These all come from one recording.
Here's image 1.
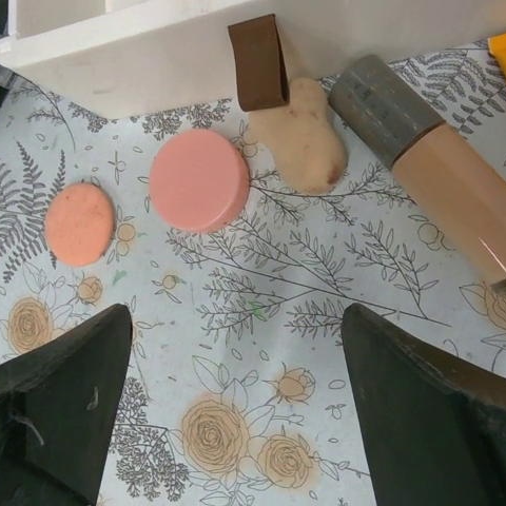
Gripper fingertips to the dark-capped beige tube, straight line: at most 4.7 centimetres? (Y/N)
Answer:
N
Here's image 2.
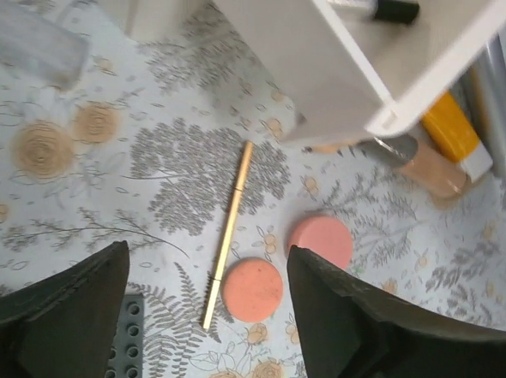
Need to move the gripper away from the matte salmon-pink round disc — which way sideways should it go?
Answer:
Left
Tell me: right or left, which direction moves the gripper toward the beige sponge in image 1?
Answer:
Right
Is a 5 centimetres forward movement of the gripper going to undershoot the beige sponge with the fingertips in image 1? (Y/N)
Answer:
Y
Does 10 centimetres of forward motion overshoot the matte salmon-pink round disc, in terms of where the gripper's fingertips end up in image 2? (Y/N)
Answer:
Y
